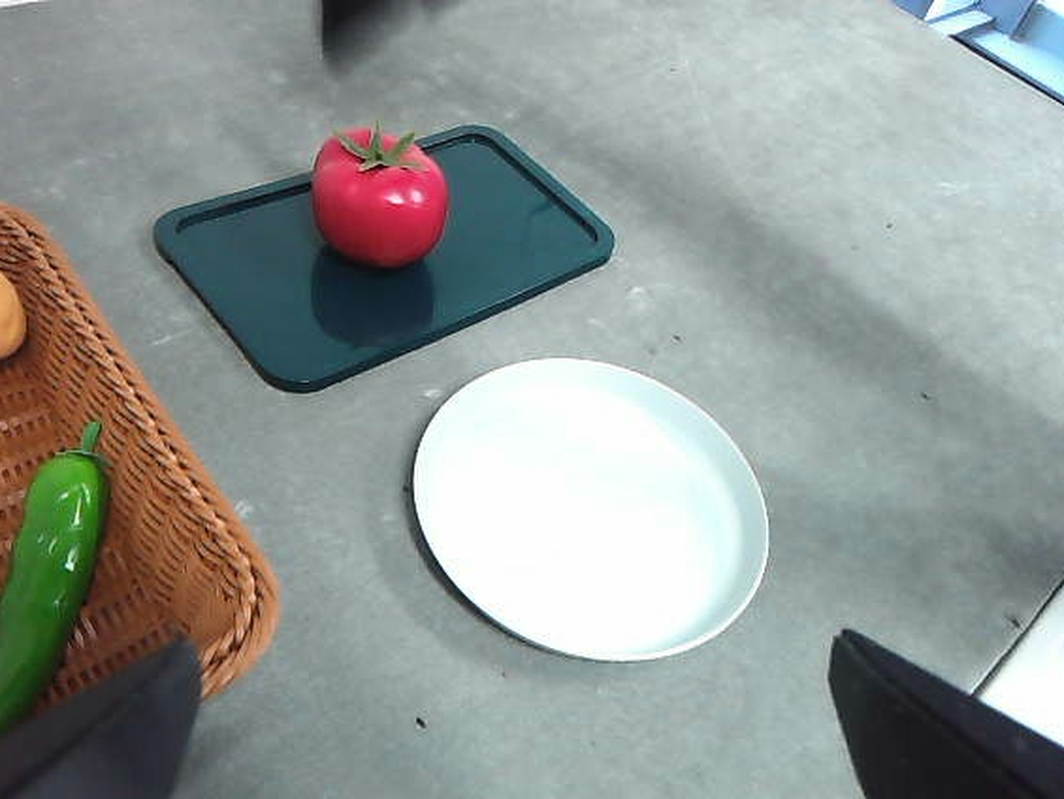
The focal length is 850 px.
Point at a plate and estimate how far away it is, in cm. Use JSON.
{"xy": [592, 507], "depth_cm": 45.5}
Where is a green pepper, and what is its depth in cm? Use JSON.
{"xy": [32, 583], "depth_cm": 33.7}
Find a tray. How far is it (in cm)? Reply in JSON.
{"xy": [505, 238], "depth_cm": 58.4}
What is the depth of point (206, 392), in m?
0.460
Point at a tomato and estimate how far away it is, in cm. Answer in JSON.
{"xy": [383, 195], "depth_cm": 49.4}
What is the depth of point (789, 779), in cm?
38.6
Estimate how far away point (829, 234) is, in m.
0.664
